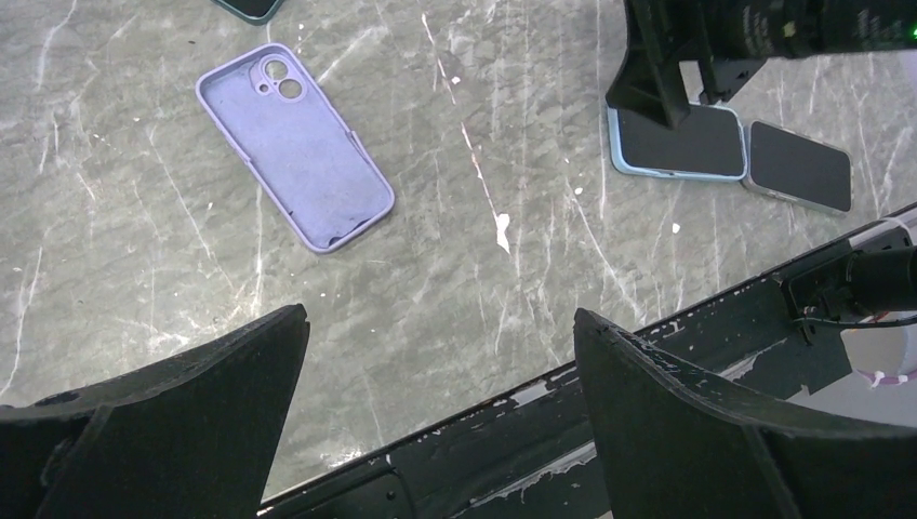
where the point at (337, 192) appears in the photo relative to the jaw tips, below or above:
above
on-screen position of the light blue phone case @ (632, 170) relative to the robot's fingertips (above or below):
above
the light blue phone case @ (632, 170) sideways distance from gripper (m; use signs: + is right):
0.162
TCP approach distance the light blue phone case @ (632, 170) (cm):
25.3
